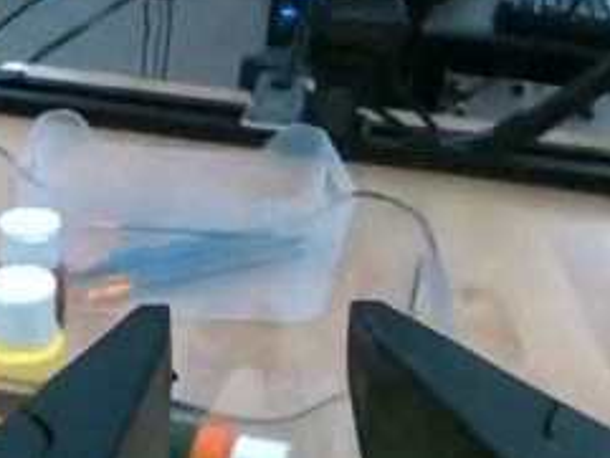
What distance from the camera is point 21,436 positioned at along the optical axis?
6.7 centimetres

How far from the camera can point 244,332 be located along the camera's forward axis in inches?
19.06

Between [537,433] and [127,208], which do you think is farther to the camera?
[127,208]

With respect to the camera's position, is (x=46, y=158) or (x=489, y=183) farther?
(x=489, y=183)

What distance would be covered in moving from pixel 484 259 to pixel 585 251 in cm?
8.9

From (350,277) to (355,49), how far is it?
0.874 ft

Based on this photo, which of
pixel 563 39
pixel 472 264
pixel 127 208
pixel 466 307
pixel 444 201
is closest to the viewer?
pixel 127 208

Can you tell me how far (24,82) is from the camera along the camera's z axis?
0.810m

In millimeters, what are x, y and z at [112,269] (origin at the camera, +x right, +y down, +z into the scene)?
(-115, 24, 477)

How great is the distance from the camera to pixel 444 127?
832mm

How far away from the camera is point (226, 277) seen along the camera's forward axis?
48.0 centimetres

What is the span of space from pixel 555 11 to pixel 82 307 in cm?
77.2

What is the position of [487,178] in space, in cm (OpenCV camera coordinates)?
(15.8, -4.6, 76.3)

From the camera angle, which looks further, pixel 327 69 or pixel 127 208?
pixel 327 69

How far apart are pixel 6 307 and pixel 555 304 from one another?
38.5 centimetres

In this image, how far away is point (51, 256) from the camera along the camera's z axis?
34.6cm

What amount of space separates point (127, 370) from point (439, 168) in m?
0.698

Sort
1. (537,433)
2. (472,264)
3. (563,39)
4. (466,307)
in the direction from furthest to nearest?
(563,39) > (472,264) > (466,307) > (537,433)

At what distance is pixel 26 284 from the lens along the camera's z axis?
30.0cm

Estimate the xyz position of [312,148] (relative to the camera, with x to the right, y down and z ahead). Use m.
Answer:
(0.003, -0.055, 0.562)

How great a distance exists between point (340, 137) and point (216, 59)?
2854mm

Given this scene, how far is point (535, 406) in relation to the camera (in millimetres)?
78

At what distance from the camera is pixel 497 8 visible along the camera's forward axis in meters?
1.052
